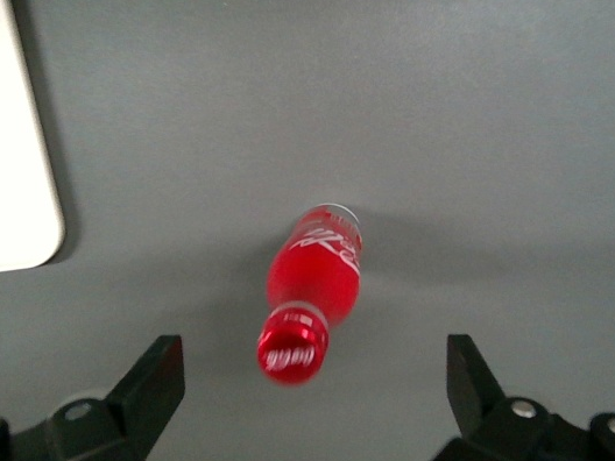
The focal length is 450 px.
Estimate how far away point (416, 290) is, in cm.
35.3
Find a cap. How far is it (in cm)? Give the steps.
Location: (292, 342)
Edges: (279, 382), (305, 308)
Span in pixels = √((305 − 279)² + (382 − 308)²) = 78 px
Actual span ≈ 2.8 cm
Depth = focal length × actual span / span in pixels = 450 × 2.8 / 78 = 16.2 cm
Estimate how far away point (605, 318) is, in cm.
35.3
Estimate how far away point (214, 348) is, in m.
0.364
